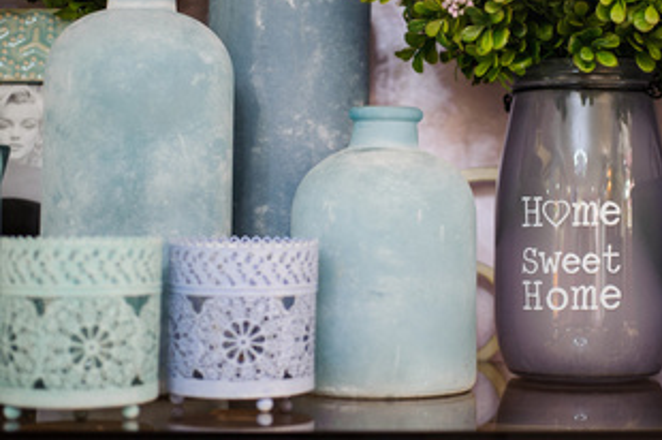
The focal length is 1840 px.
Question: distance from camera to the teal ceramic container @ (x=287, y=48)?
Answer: Maybe 123.1 cm.

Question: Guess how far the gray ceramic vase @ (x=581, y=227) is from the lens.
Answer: 118.7 cm.

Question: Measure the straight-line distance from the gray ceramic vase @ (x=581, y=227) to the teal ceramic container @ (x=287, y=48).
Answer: Close to 23.2 cm.

